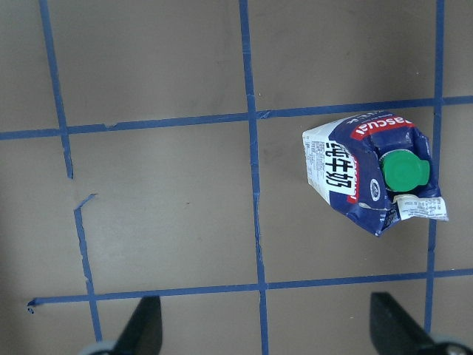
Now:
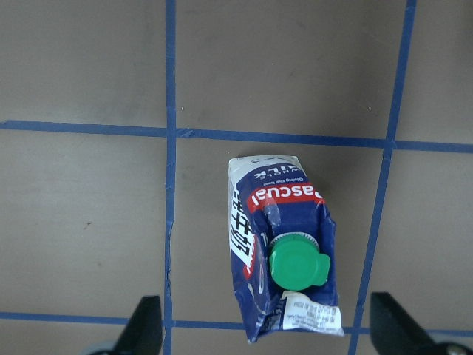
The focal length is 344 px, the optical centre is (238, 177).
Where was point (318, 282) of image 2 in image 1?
[423, 182]
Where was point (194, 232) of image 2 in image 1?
[277, 200]
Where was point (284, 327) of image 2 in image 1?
[402, 218]
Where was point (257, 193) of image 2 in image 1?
[360, 127]
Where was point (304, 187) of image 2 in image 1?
[396, 118]
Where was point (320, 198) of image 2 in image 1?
[410, 123]
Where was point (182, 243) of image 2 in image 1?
[268, 211]
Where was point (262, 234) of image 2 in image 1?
[374, 152]
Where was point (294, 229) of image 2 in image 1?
[395, 147]
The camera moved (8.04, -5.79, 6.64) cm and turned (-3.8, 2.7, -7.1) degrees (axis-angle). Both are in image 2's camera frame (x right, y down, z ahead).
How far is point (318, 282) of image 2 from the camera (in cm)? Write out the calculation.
Same point in image 1: (423, 182)
Lens distortion: small
With the camera's turn undone = (423, 182) rotated by (3.8, -2.7, 7.1) degrees = (402, 181)
Shift in y = 181 − 282 = -101 px
Pixels from centre = 181 − 177 = 4 px
Depth = (focal length × move down − pixels from centre × move ahead) ÷ shift = (344 × (-5.79) − 4 × 6.64) ÷ (-101) = (-1991.76 − 26.56) ÷ (-101) = -2018.32 ÷ (-101) = 20.0 cm
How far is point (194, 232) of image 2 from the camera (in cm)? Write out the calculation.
Same point in image 1: (277, 200)
Lens distortion: small
With the camera's turn undone = (277, 200) rotated by (3.8, -2.7, 7.1) degrees = (259, 181)
Shift in x = 259 − 194 = 65 px
Pixels from centre = 259 − 238 = 21 px
Depth = (focal length × move right − pixels from centre × move ahead) ÷ shift = (344 × 8.04 − 21 × 6.64) ÷ 65 = (2765.76 − 139.44) ÷ 65 = 2626.32 ÷ 65 = 40.4 cm
